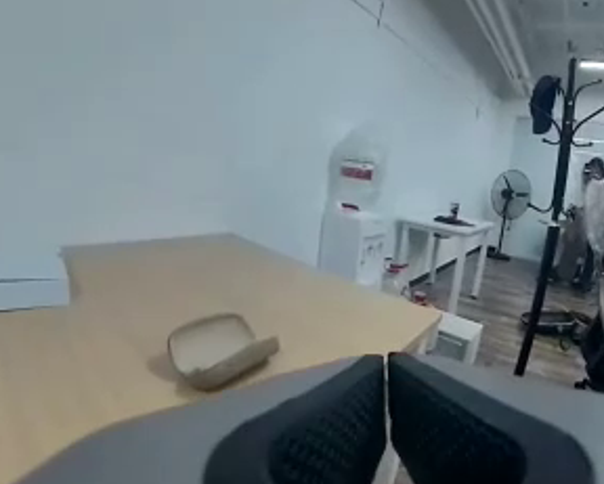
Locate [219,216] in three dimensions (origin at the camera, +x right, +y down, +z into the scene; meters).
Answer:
(-0.367, -0.106, 1.419)

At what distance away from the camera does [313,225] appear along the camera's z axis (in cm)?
186.1

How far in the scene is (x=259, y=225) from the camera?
1.58 m

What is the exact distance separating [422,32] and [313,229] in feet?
6.44

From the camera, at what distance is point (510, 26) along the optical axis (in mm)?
2140

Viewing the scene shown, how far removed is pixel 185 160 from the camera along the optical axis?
4.090 feet

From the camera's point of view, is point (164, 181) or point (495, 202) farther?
point (495, 202)

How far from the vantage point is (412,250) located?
109.83 inches

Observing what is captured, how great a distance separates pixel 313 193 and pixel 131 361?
1.40m

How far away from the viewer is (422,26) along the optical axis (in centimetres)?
215.2

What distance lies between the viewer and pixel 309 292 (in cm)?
90.8

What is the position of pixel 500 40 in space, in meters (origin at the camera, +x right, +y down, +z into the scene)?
(2.065, -2.162, 2.507)

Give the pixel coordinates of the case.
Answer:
(219, 350)

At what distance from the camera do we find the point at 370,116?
196.9cm

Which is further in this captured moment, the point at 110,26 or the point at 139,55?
the point at 139,55

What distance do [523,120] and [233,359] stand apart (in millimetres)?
5515

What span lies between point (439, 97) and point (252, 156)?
2.16m
